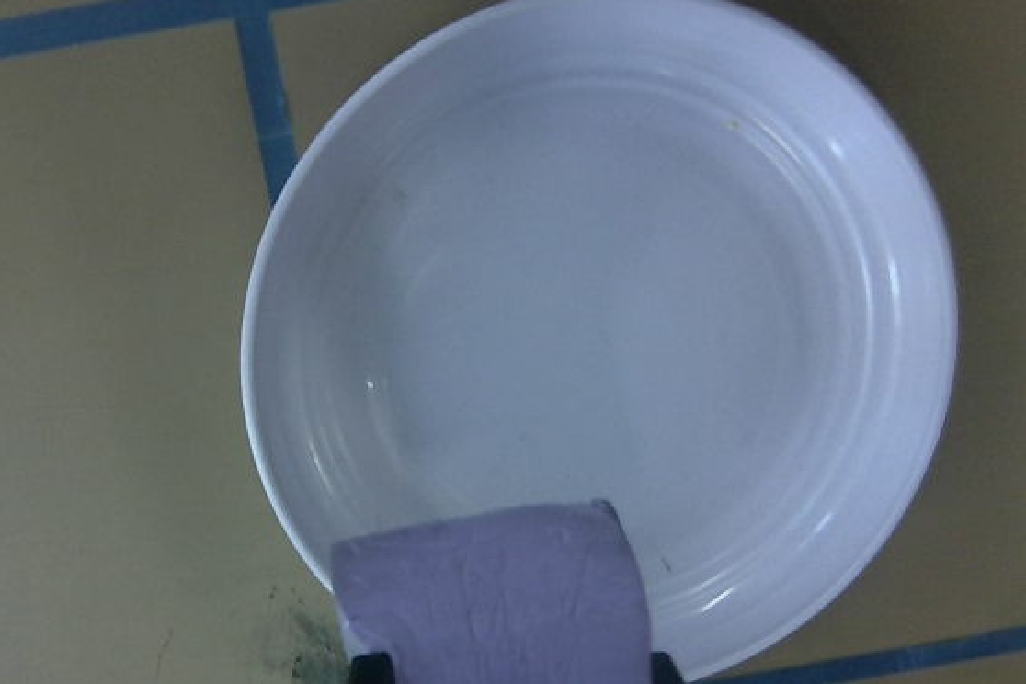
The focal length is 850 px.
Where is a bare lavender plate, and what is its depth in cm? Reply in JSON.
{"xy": [624, 307], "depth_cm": 25.4}
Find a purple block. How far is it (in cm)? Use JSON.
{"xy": [499, 646], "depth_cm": 13.7}
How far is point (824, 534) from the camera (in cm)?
25.8
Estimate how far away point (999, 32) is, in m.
0.24
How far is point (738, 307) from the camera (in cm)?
25.5
